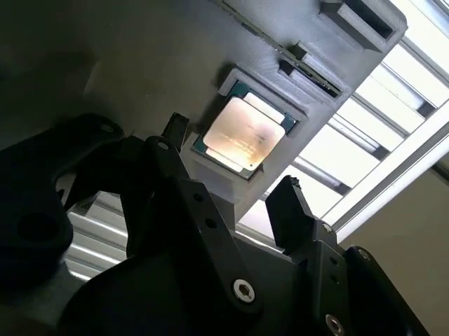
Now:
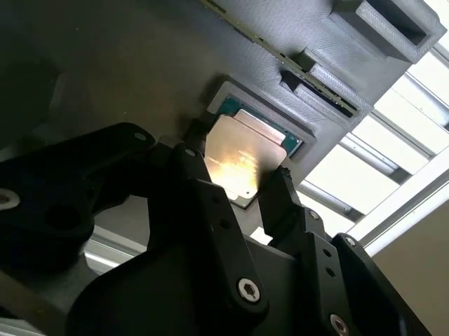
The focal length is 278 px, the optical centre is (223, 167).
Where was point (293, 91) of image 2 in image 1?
[289, 76]
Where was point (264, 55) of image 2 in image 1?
[265, 47]
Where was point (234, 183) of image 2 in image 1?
[241, 157]
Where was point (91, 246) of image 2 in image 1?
[111, 217]
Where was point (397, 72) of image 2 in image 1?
[373, 62]
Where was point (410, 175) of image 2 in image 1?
[389, 152]
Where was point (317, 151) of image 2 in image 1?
[309, 129]
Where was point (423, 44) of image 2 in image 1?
[390, 38]
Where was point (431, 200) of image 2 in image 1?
[408, 175]
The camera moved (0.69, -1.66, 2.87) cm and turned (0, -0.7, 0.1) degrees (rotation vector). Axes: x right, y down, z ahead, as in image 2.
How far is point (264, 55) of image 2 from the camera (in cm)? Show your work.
In image 1: (265, 47)
Lens distortion: small
Without the rotation = (265, 47) rotated by (0, 0.7, -0.1) degrees = (268, 47)
Shift in y = 47 - 55 = -8 px, too small to triangulate
Depth by eye ≈ 13.3 cm
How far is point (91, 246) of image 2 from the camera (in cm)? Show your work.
In image 1: (111, 217)
Lens distortion: small
Without the rotation = (111, 217) rotated by (0, 0.7, -0.1) degrees = (115, 217)
Shift in y = 217 - 246 = -29 px
Pixels from centre = 217 - 167 = 50 px
Depth = (focal length · move down - pixels from centre · move ahead) / shift = (278 · (-1.66) - 50 · 2.87) / (-29) = (-461.48 - 143.5) / (-29) = -604.98 / (-29) = 20.9 cm
